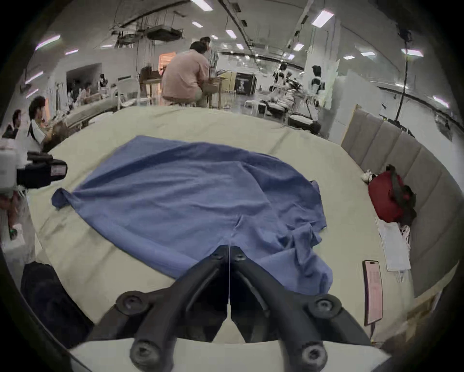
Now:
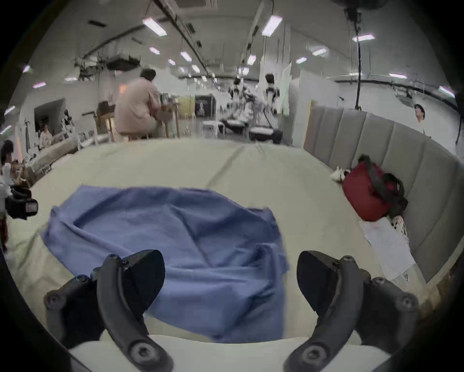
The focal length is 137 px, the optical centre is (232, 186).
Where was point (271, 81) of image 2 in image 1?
[318, 74]
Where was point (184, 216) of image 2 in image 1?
[253, 172]
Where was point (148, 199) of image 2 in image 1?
[219, 154]
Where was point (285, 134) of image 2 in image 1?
[323, 127]
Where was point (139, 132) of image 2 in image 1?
[185, 99]
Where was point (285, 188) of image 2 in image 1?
[324, 173]
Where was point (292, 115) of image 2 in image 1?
[333, 111]
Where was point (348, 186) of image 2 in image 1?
[373, 187]
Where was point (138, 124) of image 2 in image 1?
[185, 92]
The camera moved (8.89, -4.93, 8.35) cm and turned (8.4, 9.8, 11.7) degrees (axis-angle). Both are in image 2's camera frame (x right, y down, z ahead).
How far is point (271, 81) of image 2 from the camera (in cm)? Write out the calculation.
Same point in image 1: (318, 74)
Lens distortion: too large to triangulate
Depth by eye ≈ 218.8 cm
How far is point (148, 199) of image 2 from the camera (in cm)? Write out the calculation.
Same point in image 1: (219, 154)
Lens distortion: too large to triangulate
Depth by eye ≈ 28.9 cm
